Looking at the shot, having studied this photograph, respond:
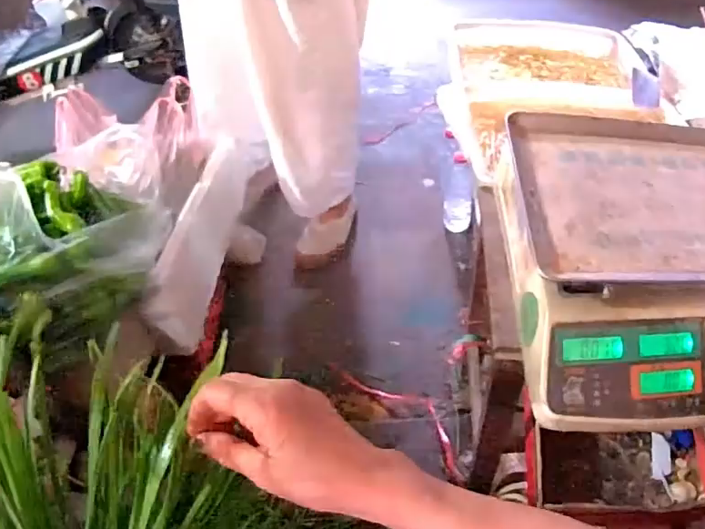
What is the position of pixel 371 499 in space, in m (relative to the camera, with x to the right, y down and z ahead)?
(0.008, 0.140, 0.315)

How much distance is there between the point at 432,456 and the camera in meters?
0.899

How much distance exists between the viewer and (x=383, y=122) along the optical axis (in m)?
1.610

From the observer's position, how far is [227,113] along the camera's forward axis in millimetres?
1169

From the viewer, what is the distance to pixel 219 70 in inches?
39.72

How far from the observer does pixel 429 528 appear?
0.311 m

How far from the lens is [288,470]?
0.324 meters

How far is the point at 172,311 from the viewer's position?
921 millimetres

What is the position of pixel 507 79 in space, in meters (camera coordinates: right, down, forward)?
(0.262, -0.326, 0.911)

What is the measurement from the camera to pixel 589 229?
454 millimetres

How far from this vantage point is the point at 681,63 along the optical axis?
84.4cm
